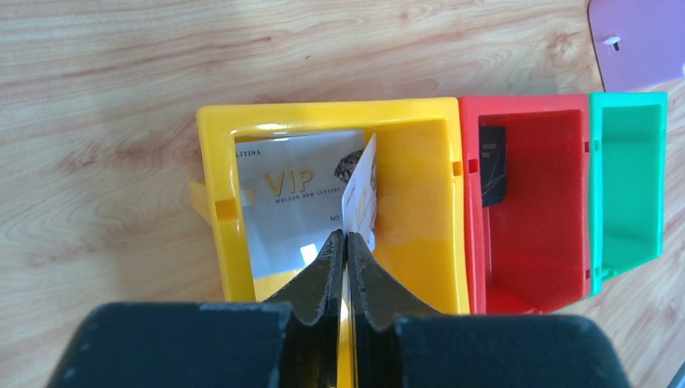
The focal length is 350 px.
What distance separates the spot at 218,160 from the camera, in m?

It's 0.117 m away.

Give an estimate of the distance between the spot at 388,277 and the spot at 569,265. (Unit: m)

Somewhere around 0.215 m.

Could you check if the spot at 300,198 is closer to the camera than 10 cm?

no

